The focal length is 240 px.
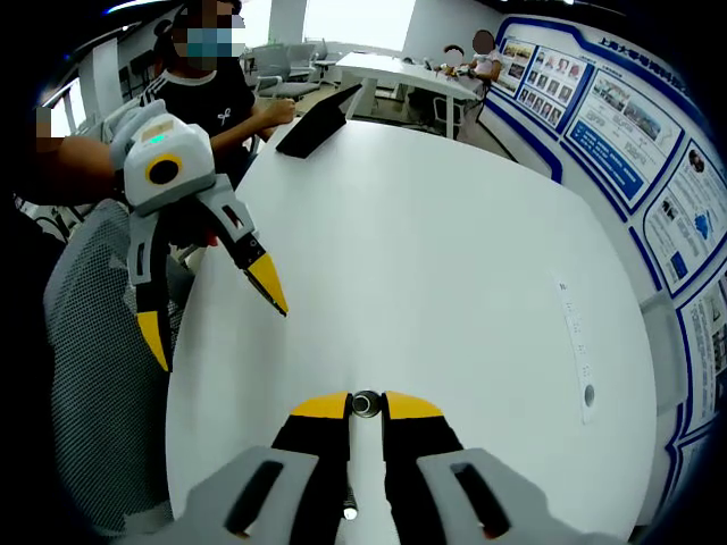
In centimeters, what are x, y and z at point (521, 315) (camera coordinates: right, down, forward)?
(22.4, 5.0, 29.6)

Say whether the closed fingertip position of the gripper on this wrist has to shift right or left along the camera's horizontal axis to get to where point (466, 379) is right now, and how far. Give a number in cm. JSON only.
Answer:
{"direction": "right", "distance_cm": 10.6}

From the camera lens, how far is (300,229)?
1.016 feet

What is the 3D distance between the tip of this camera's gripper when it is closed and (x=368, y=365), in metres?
0.110

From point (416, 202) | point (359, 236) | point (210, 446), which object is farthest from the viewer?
point (416, 202)

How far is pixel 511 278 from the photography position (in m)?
0.328

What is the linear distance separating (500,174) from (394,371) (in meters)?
0.575

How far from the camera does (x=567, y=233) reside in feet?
1.507

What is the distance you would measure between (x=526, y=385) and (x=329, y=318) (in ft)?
0.868

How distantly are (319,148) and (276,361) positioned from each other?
0.415m

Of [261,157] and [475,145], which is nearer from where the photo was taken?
[261,157]

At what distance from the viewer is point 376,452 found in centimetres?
18.6

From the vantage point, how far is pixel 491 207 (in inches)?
16.62

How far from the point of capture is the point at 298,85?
1.625 metres

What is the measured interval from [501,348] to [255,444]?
0.301 meters

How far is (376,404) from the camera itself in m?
0.112

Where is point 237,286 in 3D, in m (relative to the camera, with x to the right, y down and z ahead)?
(-0.153, 0.007, 0.253)

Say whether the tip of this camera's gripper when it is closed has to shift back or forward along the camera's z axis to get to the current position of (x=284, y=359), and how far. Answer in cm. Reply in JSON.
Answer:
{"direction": "forward", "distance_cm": 9.6}

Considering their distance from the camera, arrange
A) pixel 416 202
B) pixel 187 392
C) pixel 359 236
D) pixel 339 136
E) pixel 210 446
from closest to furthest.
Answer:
1. pixel 210 446
2. pixel 187 392
3. pixel 359 236
4. pixel 416 202
5. pixel 339 136

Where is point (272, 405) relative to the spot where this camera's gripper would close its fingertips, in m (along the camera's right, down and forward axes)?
(-0.096, 0.058, 0.069)

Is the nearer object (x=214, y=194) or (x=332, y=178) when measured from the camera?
(x=214, y=194)

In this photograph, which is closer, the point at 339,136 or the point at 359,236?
the point at 359,236

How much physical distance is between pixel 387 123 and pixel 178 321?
105.37 inches

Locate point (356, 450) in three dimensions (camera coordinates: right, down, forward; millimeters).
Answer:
(-11, 159, 184)

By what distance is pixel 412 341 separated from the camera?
0.831 feet

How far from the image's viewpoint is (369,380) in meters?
0.224

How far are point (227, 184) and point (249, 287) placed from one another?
0.127 m
